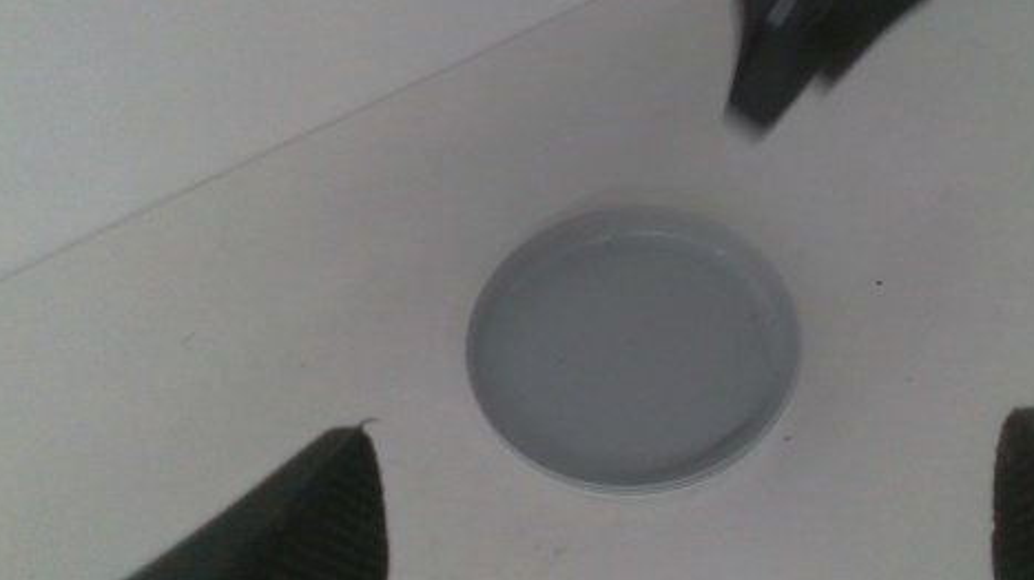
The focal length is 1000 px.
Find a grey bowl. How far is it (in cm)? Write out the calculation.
Pixel: (634, 326)
Endpoints: (471, 366), (797, 334)
Apparent span = √((797 - 471)² + (366 - 334)²) = 328 px
Physical span ≈ 18.5 cm
Depth = focal length × physical span / apparent span = 1000 × 18.5 / 328 = 56.4 cm
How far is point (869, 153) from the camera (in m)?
0.67
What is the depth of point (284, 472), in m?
0.10
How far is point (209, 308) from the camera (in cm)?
60.8
